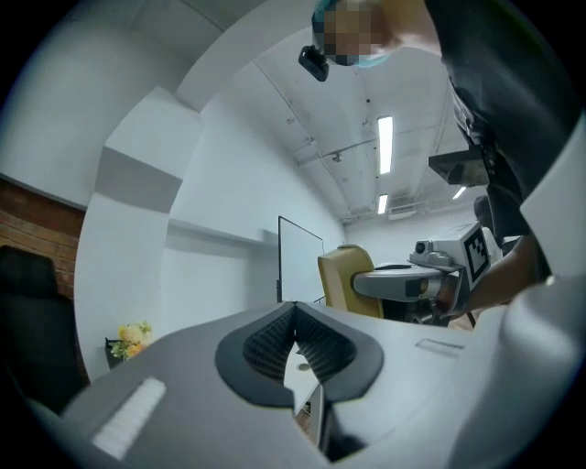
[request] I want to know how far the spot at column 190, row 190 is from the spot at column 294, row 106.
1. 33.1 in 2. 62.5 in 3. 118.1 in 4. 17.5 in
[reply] 2.
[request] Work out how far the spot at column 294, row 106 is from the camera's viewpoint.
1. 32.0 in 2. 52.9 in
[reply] 2.
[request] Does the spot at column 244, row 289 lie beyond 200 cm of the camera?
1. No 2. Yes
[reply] 1.
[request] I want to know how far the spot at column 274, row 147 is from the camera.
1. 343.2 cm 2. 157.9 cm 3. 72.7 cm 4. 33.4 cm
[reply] 2.
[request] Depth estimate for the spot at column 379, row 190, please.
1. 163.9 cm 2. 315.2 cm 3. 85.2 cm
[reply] 2.
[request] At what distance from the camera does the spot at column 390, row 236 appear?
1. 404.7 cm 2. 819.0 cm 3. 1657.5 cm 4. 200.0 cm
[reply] 1.
